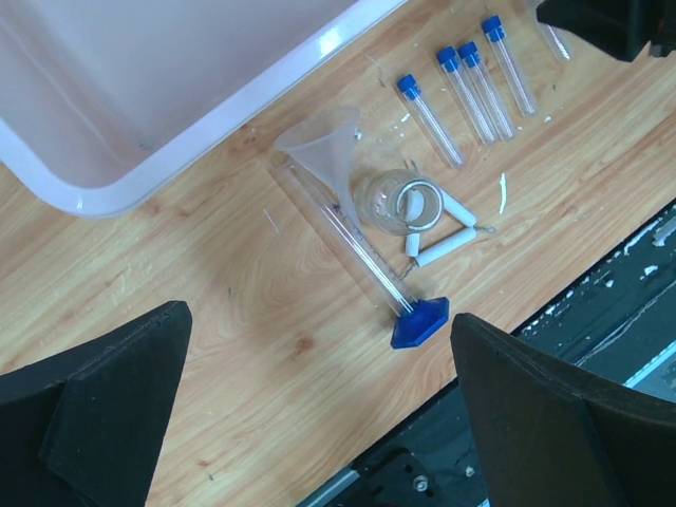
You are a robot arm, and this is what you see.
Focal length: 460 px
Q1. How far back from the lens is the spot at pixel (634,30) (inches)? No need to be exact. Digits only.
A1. 11

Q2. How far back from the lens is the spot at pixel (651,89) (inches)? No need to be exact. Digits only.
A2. 16

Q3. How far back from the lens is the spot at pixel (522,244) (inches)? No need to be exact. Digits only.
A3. 16

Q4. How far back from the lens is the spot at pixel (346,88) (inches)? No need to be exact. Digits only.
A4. 14

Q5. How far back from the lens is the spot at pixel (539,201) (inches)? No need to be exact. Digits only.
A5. 16

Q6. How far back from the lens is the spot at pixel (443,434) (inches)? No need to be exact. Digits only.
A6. 16

